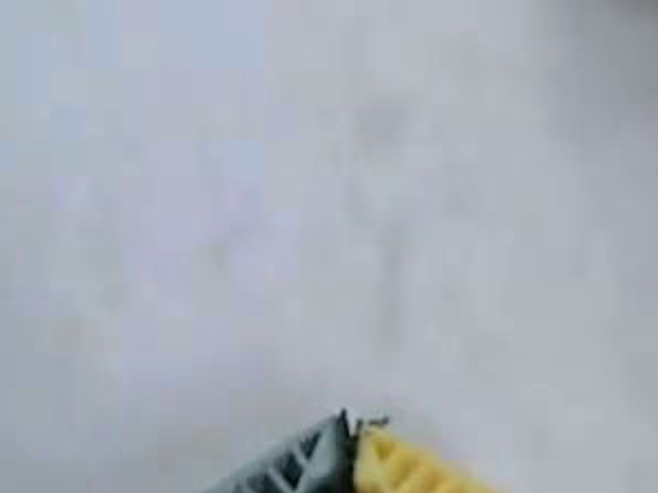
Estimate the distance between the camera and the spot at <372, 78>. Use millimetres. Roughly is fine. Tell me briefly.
Somewhere near 197 mm.
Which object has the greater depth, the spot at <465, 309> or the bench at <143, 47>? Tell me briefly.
Farther: the bench at <143, 47>
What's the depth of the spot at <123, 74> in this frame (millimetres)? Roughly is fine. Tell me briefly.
About 210 mm from the camera.
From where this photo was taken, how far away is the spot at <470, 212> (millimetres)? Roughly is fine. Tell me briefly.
About 182 mm.
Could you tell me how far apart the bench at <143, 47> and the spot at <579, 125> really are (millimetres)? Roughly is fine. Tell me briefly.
Approximately 91 mm.
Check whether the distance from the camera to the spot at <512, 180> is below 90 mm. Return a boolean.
false
